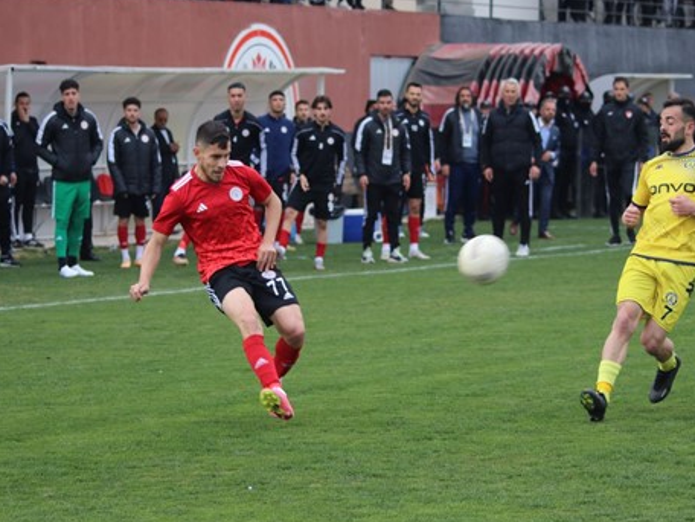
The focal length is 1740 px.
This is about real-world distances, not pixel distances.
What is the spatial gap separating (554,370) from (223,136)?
3423mm

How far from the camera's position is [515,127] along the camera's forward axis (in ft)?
73.4

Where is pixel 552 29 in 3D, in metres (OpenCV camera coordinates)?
(4.06, -4.57, 34.24)

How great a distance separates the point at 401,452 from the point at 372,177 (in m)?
12.3

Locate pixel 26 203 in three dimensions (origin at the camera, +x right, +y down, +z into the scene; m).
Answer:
(-4.23, -0.75, 22.95)

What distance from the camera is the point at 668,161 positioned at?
10.8 meters

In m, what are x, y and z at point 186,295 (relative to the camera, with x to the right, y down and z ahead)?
(-1.69, 0.36, 18.24)

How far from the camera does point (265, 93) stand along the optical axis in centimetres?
2723

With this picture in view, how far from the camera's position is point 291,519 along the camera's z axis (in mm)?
8031

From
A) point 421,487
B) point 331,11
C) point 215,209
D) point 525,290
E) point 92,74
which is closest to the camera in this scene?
point 421,487

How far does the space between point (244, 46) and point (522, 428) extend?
61.0 feet

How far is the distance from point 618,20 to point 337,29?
33.3ft

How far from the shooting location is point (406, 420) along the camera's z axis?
10574mm

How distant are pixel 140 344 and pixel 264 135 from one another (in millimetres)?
7970

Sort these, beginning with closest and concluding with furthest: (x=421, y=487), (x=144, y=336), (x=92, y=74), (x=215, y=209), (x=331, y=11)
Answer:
1. (x=421, y=487)
2. (x=215, y=209)
3. (x=144, y=336)
4. (x=92, y=74)
5. (x=331, y=11)

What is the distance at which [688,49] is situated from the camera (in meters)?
38.0

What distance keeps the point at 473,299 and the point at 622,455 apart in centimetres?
823

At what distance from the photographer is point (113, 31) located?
1015 inches

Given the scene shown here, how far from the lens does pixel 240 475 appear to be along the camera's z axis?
901 cm

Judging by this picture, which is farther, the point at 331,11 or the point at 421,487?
the point at 331,11

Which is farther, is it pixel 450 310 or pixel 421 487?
pixel 450 310

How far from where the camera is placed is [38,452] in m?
9.73

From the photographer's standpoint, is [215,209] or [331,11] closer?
[215,209]
